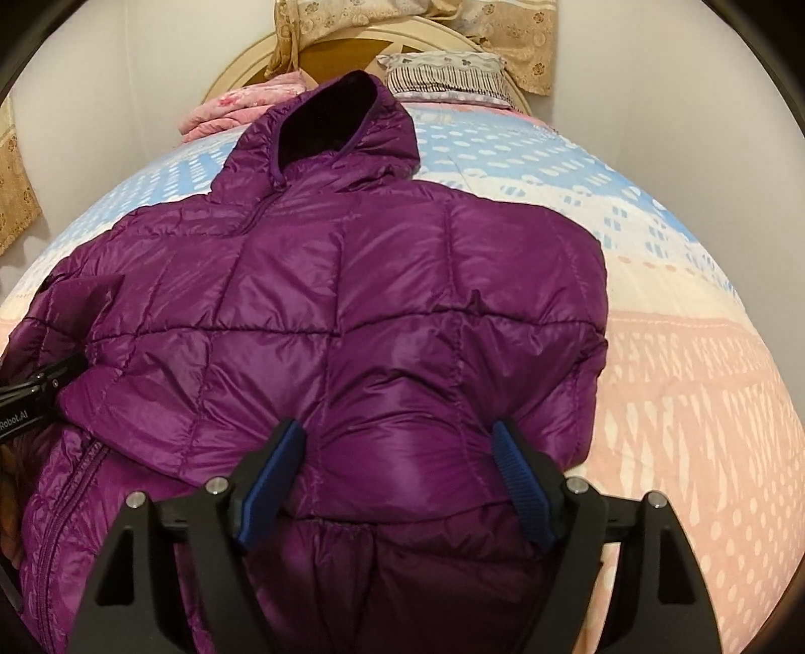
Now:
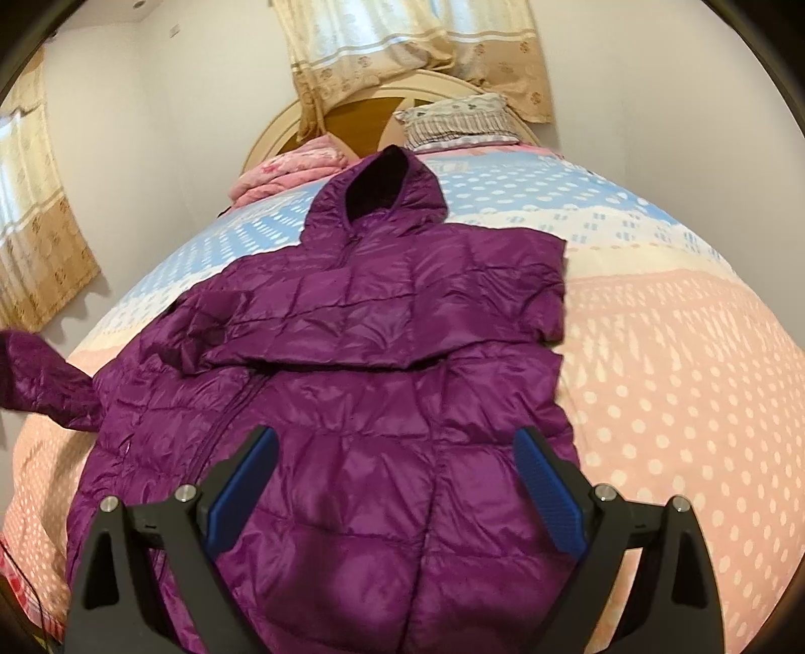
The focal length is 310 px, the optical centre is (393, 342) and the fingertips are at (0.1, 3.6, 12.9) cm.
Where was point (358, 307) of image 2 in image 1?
[231, 343]
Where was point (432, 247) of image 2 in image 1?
[386, 219]
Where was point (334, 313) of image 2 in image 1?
[193, 347]
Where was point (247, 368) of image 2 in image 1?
[81, 435]
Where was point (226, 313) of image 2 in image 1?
[82, 322]
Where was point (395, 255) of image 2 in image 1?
[322, 224]
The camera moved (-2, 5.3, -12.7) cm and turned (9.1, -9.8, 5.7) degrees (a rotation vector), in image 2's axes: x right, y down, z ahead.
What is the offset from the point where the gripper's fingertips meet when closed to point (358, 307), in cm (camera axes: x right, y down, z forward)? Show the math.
Same point in image 1: (231, 343)
Lens distortion: large, but it mostly cancels out here
Without the rotation = (231, 343) rotated by (-9.1, 9.8, -5.7) degrees = (295, 404)
Disparity in y = 404 - 307 = 97 px
Pixels from centre = 404 - 342 = 62 px
Depth = (focal length × move down - pixels from centre × move ahead) / disparity = (310 × 5.3 - 62 × (-12.7)) / 97 = (1643 - (-787.4)) / 97 = 2430.4 / 97 = 25.1 cm
Right of the camera = (x - centre x) × depth / focal length = (358 - 393) × 25.1 / 310 = -2.8 cm
Down from the camera = (y - centre y) × depth / focal length = (307 - 342) × 25.1 / 310 = -2.8 cm
Offset = (right, down, depth) - fingertips = (-2.8, -2.8, 25.1) - (0.1, 3.6, 12.9) = (-2.9, -6.4, 12.2) cm
Between the fingers? no
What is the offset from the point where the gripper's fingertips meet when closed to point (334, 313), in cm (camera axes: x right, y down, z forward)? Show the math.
Same point in image 1: (193, 347)
Lens distortion: large, but it mostly cancels out here
Without the rotation = (193, 347) rotated by (-9.1, 9.8, -5.7) degrees = (262, 410)
Disparity in y = 410 - 313 = 97 px
Pixels from centre = 410 - 342 = 68 px
Depth = (focal length × move down - pixels from centre × move ahead) / disparity = (310 × 5.3 - 68 × (-12.7)) / 97 = (1643 - (-863.6)) / 97 = 2506.6 / 97 = 25.8 cm
Right of the camera = (x - centre x) × depth / focal length = (334 - 393) × 25.8 / 310 = -4.9 cm
Down from the camera = (y - centre y) × depth / focal length = (313 - 342) × 25.8 / 310 = -2.4 cm
Offset = (right, down, depth) - fingertips = (-4.9, -2.4, 25.8) - (0.1, 3.6, 12.9) = (-5.0, -6.0, 12.9) cm
Between the fingers? no
